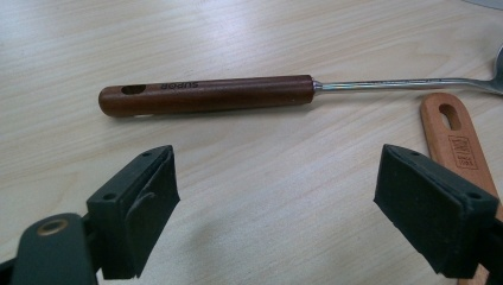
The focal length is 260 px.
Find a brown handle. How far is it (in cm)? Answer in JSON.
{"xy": [228, 94], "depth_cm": 15.2}
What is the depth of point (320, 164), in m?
0.147
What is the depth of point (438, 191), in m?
0.068
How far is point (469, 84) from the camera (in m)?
0.170
